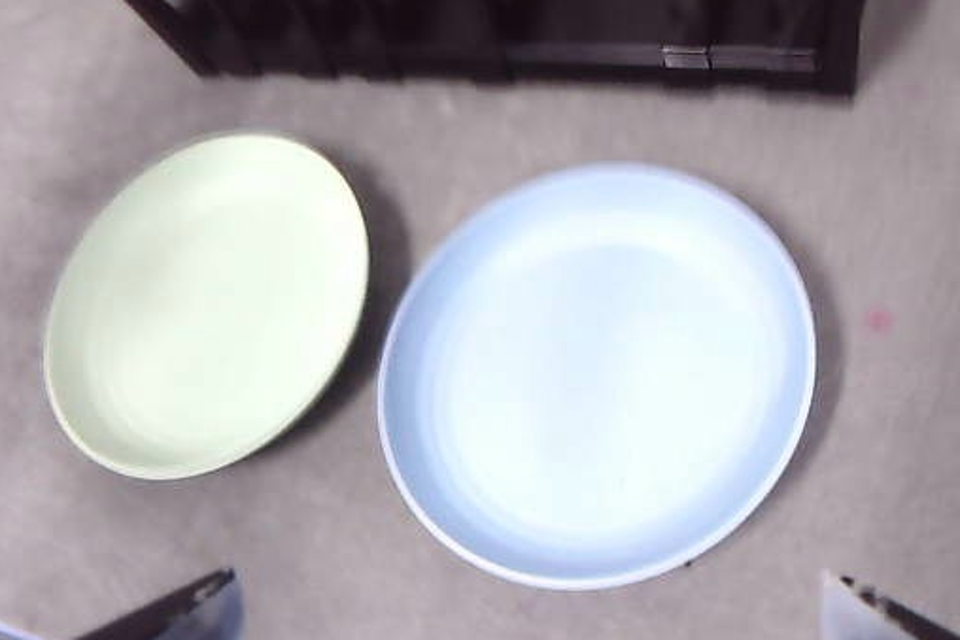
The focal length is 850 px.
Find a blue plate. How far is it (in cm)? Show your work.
Location: (600, 370)
Endpoints: (436, 538), (758, 216)
Size in pixels = sqrt((758 - 436)^2 + (538 - 216)^2) = 455 px
Physical size ≈ 20.3 cm
Depth = focal length * physical size / size in pixels = 850 * 20.3 / 455 = 37.9 cm
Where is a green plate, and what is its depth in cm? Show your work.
Location: (208, 301)
Endpoints: (74, 441), (341, 174)
Size in pixels = sqrt((341 - 74)^2 + (441 - 174)^2) = 378 px
Physical size ≈ 19.9 cm
Depth = focal length * physical size / size in pixels = 850 * 19.9 / 378 = 44.7 cm
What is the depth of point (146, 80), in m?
0.56
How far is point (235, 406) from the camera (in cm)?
45.6
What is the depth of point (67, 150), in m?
0.56
